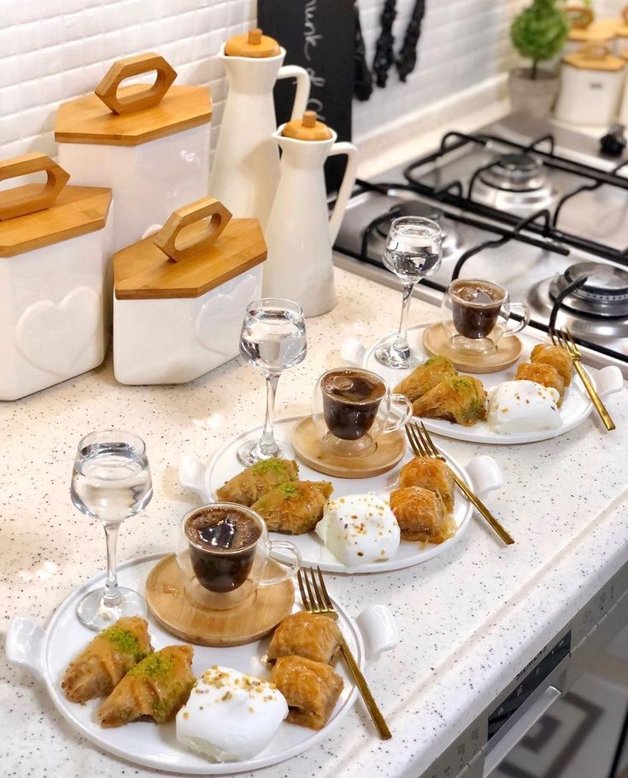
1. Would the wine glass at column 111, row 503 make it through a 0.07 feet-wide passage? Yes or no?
no
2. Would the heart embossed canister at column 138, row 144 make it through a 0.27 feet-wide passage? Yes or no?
no
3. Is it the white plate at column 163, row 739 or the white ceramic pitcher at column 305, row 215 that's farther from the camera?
The white ceramic pitcher, by depth.
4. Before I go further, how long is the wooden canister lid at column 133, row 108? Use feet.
0.5 feet.
